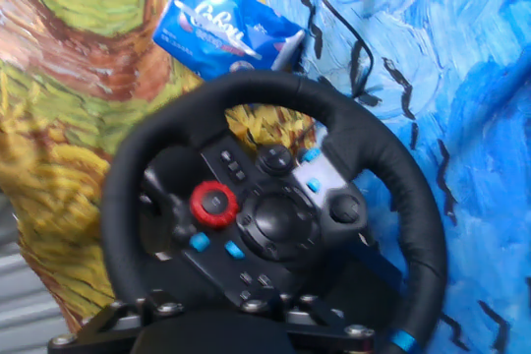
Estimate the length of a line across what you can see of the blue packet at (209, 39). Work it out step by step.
Actual span ≈ 16.5 cm
Opposite edges: (153, 39), (302, 39)
Span in pixels = 302 − 153 = 149 px
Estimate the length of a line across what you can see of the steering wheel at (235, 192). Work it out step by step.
Actual span ≈ 26.8 cm
Opposite edges: (112, 168), (444, 235)
Span in pixels = √((444 − 112)² + (235 − 168)²) = 339 px
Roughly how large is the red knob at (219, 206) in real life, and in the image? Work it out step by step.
Actual span ≈ 3.8 cm
Opposite edges: (191, 196), (236, 213)
Span in pixels = √((236 − 191)² + (213 − 196)²) = 48 px
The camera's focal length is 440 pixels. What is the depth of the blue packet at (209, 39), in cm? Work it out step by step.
Distance from the camera = focal length × actual span / span in pixels = 440 × 16.5 / 149 = 48.7 cm
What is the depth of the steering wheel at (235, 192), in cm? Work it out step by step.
Distance from the camera = focal length × actual span / span in pixels = 440 × 26.8 / 339 = 34.8 cm
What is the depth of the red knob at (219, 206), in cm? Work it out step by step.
Distance from the camera = focal length × actual span / span in pixels = 440 × 3.8 / 48 = 34.8 cm
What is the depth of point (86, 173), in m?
0.60
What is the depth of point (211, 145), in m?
0.38
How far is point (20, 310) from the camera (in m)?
0.69
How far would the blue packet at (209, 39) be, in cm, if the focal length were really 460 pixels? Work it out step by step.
Distance from the camera = focal length × actual span / span in pixels = 460 × 16.5 / 149 = 50.9 cm
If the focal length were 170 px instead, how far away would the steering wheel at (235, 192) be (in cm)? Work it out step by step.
Distance from the camera = focal length × actual span / span in pixels = 170 × 26.8 / 339 = 13.4 cm
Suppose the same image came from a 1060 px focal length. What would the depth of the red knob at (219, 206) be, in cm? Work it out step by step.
Distance from the camera = focal length × actual span / span in pixels = 1060 × 3.8 / 48 = 83.9 cm
